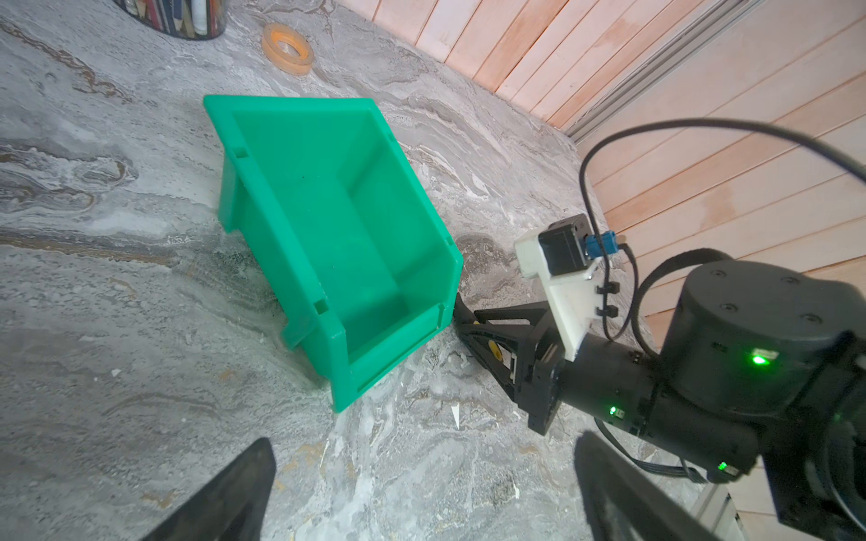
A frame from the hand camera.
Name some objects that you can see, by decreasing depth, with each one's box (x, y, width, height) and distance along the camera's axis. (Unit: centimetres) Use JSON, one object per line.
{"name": "orange tape roll", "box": [262, 23, 52, 52], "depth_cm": 30.1}
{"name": "green plastic bin", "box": [204, 95, 259, 317], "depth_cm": 27.2}

